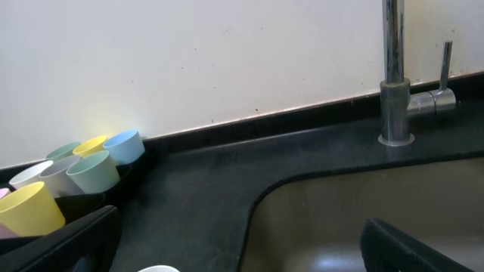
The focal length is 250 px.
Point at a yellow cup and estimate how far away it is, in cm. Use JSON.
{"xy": [91, 146], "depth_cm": 57.0}
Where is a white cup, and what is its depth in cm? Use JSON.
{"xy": [61, 185], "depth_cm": 45.8}
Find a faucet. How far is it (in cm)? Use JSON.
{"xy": [404, 106], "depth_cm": 35.6}
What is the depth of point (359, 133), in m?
0.433
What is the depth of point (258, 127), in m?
0.508
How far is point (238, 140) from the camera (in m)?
0.530
